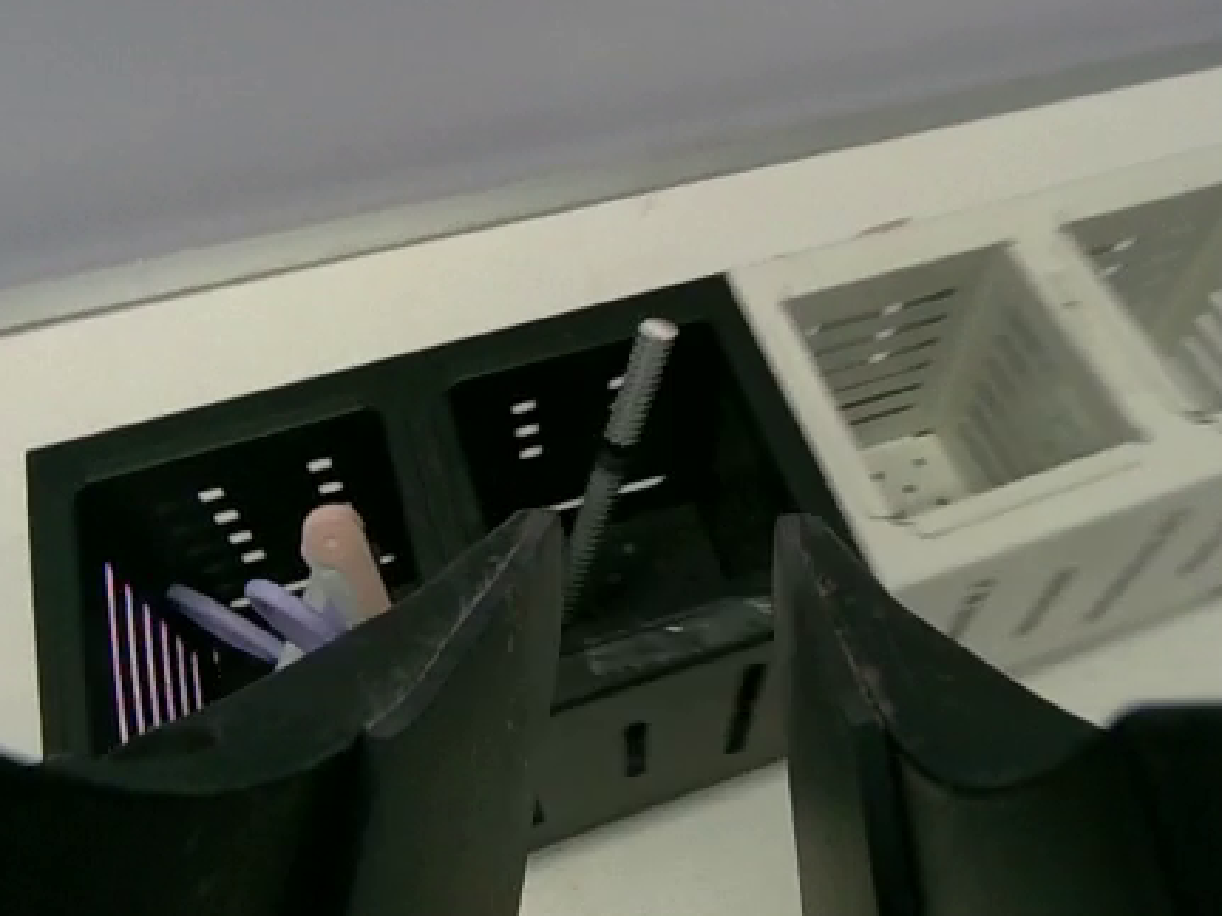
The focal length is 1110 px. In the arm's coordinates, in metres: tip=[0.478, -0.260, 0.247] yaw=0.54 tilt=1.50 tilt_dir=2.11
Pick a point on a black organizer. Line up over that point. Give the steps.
Black organizer: pixel (66, 562)
Where the gripper would land: (635, 905)
Offset right in the image ~ -0.138 m
Offset up in the image ~ 0.046 m
Image right, in the arm's axes = (cos(yaw), sin(yaw)) = (cos(0.54), sin(0.54)) = (0.858, 0.514)
Image up, in the arm's axes = (-sin(yaw), cos(yaw)) = (-0.514, 0.858)
Move = offset right * image right + offset up * image up = -0.138 * (0.858, 0.514) + 0.046 * (-0.514, 0.858) = (-0.142, -0.031) m
Target = tip + move = (0.478, -0.260) + (-0.142, -0.031) = (0.336, -0.291) m
Distance to move = sqrt((-0.142)**2 + (-0.031)**2) = 0.145 m
Lined up to begin with (within 0.02 m)? 0.145 >= 0.02, so no
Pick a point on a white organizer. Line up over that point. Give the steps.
White organizer: pixel (1175, 523)
Where the gripper would land: (635, 905)
Offset right in the image ~ 0.145 m
Offset up in the image ~ 0.080 m
Image right, in the arm's axes = (cos(yaw), sin(yaw)) = (cos(0.54), sin(0.54)) = (0.858, 0.514)
Image up, in the arm's axes = (-sin(yaw), cos(yaw)) = (-0.514, 0.858)
Move = offset right * image right + offset up * image up = 0.145 * (0.858, 0.514) + 0.080 * (-0.514, 0.858) = (0.083, 0.143) m
Target = tip + move = (0.478, -0.260) + (0.083, 0.143) = (0.561, -0.117) m
Distance to move = sqrt(0.083**2 + 0.143**2) = 0.165 m
Lined up to begin with (within 0.02 m)? 0.165 >= 0.02, so no
